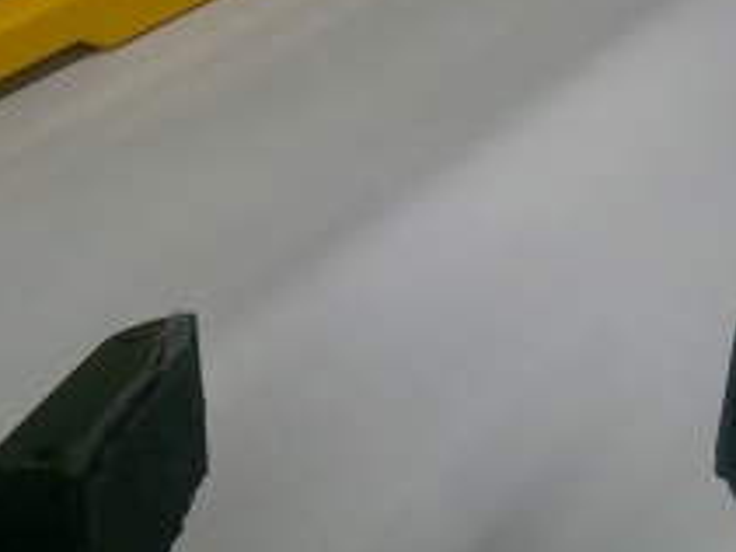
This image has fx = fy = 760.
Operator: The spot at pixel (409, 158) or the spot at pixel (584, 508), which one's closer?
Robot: spot at pixel (584, 508)
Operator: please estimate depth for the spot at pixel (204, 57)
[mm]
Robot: 265
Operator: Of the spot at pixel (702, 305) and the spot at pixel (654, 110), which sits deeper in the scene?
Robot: spot at pixel (654, 110)
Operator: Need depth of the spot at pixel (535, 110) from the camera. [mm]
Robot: 250
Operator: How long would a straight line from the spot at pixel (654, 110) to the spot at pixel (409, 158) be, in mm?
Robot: 85
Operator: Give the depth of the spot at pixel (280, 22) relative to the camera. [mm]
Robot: 276
